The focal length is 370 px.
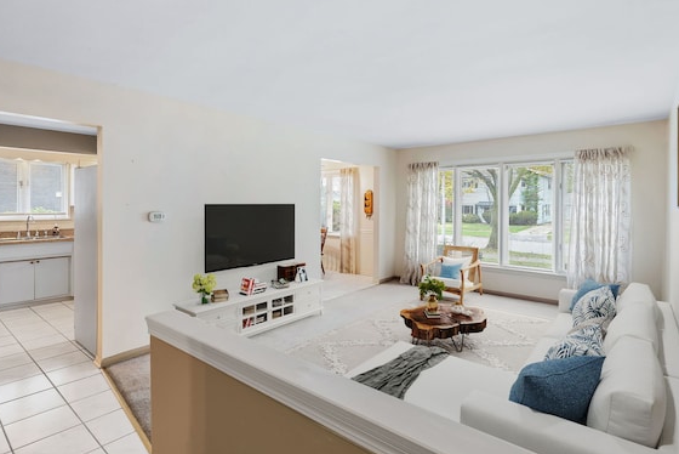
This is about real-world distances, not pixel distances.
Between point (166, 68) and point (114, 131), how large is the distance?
857mm

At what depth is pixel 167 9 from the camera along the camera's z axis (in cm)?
198

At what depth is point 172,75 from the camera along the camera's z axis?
3022mm

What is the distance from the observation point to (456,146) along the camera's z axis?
20.6ft

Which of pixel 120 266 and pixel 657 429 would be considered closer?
pixel 657 429

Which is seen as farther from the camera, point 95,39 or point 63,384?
point 63,384

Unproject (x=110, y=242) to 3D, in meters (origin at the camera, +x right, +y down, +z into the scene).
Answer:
(-2.05, 0.13, 3.29)

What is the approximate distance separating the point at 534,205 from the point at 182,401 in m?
5.64

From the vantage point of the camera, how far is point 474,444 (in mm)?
827

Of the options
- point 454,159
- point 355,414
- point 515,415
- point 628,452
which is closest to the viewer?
point 355,414

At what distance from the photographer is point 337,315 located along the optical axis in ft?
16.0

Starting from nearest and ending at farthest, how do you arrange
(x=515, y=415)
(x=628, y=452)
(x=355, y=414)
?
1. (x=355, y=414)
2. (x=628, y=452)
3. (x=515, y=415)

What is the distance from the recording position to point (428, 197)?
21.3 ft

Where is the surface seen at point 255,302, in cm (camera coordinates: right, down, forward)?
(-92, 83, 405)

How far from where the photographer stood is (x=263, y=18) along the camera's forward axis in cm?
210

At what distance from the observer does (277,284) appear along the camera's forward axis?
454cm

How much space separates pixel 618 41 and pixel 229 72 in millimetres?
2774

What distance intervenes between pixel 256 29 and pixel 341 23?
53 centimetres

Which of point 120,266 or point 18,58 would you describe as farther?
point 120,266

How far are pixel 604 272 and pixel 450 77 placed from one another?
371 cm

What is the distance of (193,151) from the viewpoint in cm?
386

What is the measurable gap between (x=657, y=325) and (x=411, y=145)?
179 inches

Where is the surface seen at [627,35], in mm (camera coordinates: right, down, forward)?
(1825, -1213, 2351)
